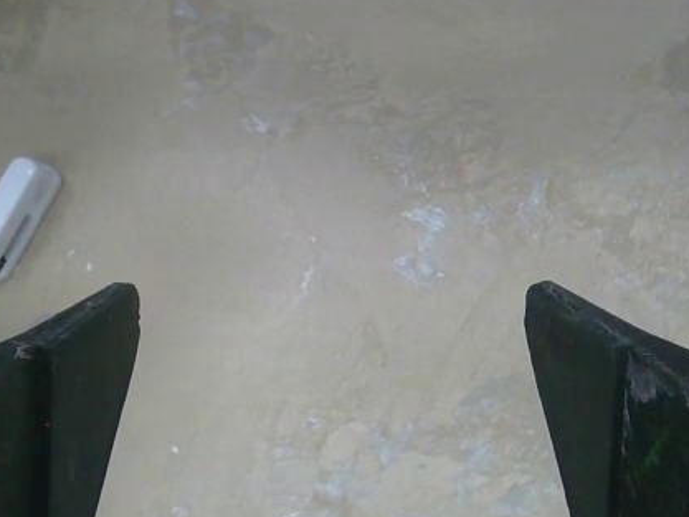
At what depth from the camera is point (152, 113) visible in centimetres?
54.5

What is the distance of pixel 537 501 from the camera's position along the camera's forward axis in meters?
0.44

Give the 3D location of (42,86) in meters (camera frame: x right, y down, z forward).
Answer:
(-0.274, -0.155, 0.574)

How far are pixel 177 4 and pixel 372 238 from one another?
10.89 inches

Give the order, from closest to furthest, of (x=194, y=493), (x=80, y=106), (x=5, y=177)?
(x=194, y=493) → (x=5, y=177) → (x=80, y=106)

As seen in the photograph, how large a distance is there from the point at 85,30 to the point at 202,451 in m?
0.38

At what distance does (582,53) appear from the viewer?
476 millimetres

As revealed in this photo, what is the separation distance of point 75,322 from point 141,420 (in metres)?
0.42

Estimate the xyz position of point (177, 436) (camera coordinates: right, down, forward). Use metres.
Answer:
(-0.127, 0.135, 0.497)

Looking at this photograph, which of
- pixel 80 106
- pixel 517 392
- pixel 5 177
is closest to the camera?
pixel 517 392

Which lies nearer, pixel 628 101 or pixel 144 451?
pixel 628 101

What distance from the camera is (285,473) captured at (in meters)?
0.47

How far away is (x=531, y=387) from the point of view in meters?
0.45

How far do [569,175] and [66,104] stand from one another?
1.401 feet

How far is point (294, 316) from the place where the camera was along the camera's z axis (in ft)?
1.61

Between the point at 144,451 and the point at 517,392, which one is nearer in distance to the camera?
the point at 517,392

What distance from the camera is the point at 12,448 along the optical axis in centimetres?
9.2

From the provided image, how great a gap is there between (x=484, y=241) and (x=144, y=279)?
0.27 meters

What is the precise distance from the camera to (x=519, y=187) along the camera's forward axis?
47.1 centimetres

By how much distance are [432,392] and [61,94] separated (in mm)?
409

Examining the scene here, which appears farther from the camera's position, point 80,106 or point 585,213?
point 80,106

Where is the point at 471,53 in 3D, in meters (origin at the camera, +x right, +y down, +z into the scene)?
(0.098, -0.158, 0.494)

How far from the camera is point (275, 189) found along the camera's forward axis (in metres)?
0.51
